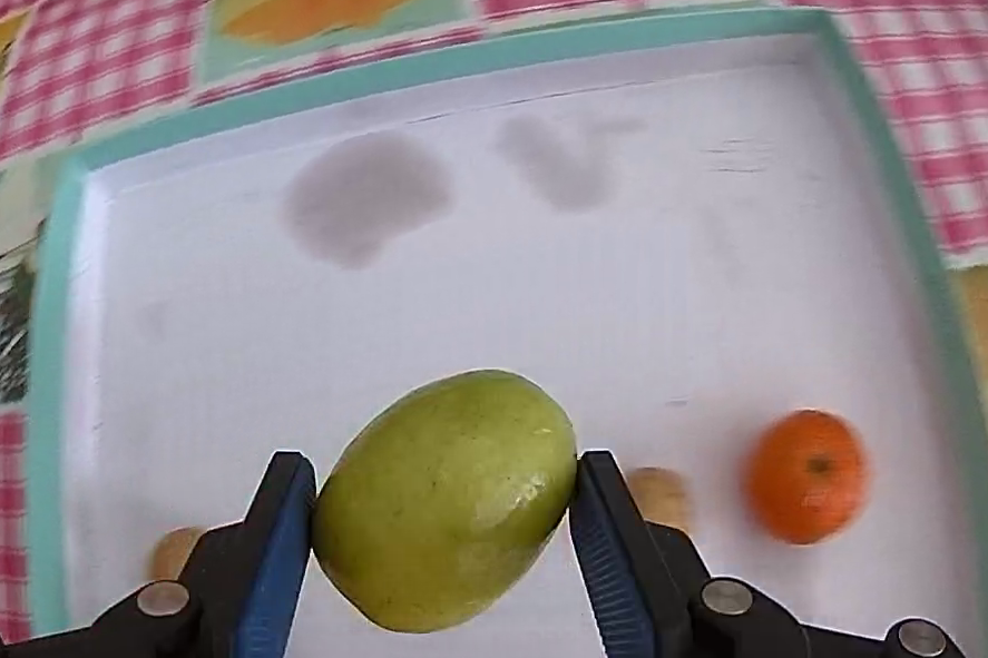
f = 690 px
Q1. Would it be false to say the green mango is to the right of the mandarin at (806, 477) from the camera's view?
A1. yes

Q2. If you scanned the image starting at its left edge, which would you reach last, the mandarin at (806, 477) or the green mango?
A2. the mandarin

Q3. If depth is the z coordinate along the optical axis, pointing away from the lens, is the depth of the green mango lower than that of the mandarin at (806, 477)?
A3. yes

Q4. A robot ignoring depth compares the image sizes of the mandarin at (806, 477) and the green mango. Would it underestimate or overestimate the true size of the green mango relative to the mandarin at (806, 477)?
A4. overestimate

